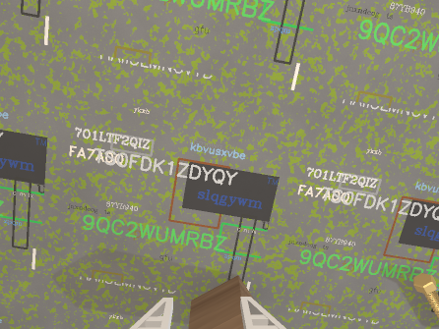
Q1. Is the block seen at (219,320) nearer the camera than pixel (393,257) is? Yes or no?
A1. Yes.

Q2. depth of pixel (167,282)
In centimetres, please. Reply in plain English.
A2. The z-distance from the camera to pixel (167,282) is 29.8 centimetres.

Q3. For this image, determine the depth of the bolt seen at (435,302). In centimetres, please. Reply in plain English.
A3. The z-distance from the camera to the bolt seen at (435,302) is 29.4 centimetres.

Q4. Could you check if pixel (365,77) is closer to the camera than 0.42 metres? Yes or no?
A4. Yes.

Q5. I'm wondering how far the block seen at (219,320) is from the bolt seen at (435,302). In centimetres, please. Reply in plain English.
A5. The segment joining the bolt seen at (435,302) and the block seen at (219,320) has a length of 19.5 centimetres.

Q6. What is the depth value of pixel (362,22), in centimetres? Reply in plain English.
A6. From where the picture was taken, pixel (362,22) is about 25.1 centimetres away.

